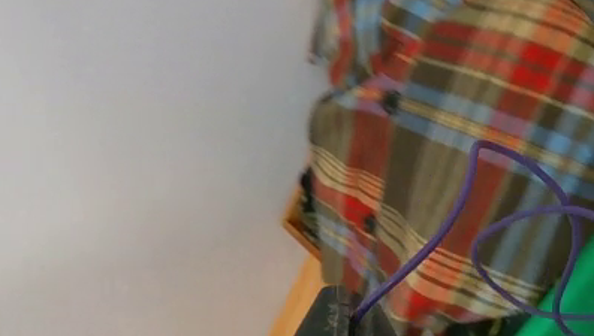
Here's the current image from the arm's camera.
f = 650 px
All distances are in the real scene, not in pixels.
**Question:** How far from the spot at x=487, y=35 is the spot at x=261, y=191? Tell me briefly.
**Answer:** Just about 28.7 centimeters.

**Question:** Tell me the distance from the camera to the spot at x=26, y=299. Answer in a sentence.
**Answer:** It's about 47.6 centimeters away.

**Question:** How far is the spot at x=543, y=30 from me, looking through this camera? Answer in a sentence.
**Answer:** Its depth is about 27.4 centimeters.

